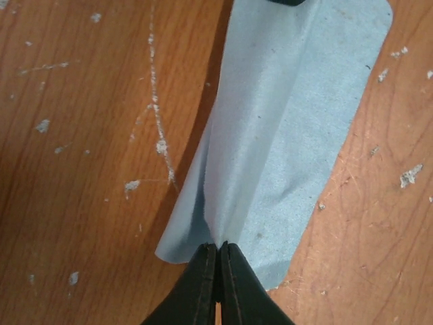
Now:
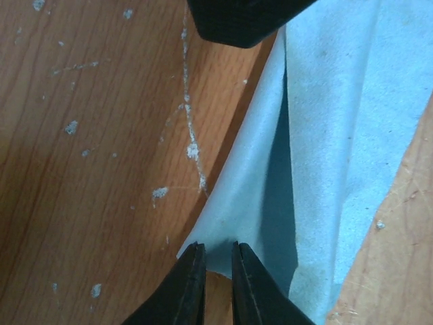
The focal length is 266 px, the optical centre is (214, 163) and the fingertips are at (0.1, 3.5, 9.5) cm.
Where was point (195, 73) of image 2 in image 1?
[162, 76]
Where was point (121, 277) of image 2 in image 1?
[97, 264]
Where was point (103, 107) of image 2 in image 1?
[75, 106]
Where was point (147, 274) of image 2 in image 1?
[123, 260]
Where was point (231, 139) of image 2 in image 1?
[197, 136]
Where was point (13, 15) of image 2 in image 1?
out of view
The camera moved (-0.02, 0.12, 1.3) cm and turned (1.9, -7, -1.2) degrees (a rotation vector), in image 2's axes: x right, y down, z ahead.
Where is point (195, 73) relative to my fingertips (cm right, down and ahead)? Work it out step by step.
In image 1: (162, 76)
Lens distortion: small
Without the rotation = (162, 76) rotated by (-1.9, 7, 1.2) degrees = (197, 86)
Parallax in y = 86 - 73 = 13 px
Pixels from centre = 86 - 163 = -77 px
Depth = (focal length · move down - pixels from centre · move ahead) / parallax = (266 · 0.12 - (-77) · 1.3) / 13 = (31.92 - (-100.1)) / 13 = 132.02 / 13 = 10.2 cm
Right of the camera = (x - centre x) · depth / focal length = (195 - 214) · 10.2 / 266 = -0.7 cm
Down from the camera = (y - centre y) · depth / focal length = (73 - 163) · 10.2 / 266 = -3.5 cm
From the fingertips = (right, down, depth) - fingertips = (-0.7, -3.5, 10.2) - (0.1, 3.5, 9.5) = (-0.8, -7.0, 0.7) cm
Between the fingers? no
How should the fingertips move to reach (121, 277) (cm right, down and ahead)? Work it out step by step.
In image 1: (97, 264)
Lens distortion: small, but the shift is too small to rely on once the turn is undone
Depth ≈ 10.6 cm
Right of the camera = (x - centre x) · depth / focal length = (121 - 214) · 10.6 / 266 = -3.7 cm
Down from the camera = (y - centre y) · depth / focal length = (277 - 163) · 10.6 / 266 = 4.5 cm
From the fingertips = (right, down, depth) - fingertips = (-3.7, 4.5, 10.6) - (0.1, 3.5, 9.5) = (-3.8, 1.0, 1.1) cm
Between the fingers? maybe
